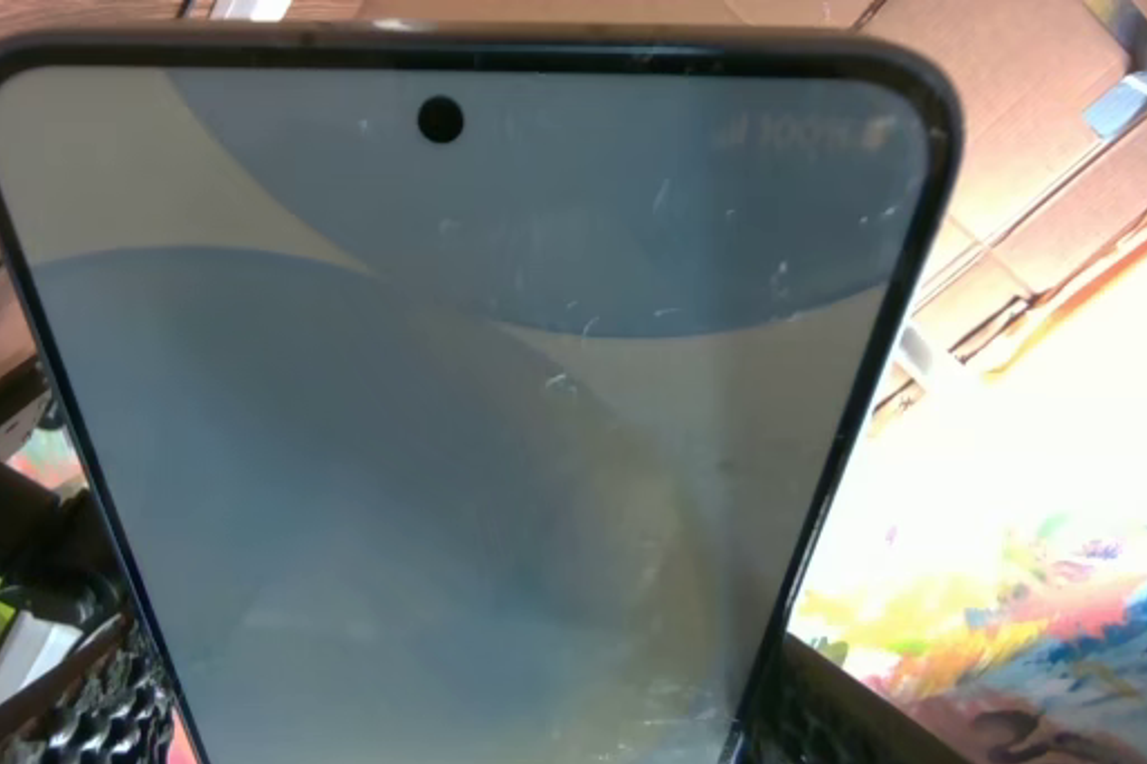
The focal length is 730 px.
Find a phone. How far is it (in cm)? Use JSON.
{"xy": [466, 280], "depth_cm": 6.0}
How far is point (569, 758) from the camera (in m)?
0.09
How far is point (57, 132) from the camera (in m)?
0.06
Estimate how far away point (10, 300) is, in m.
0.44
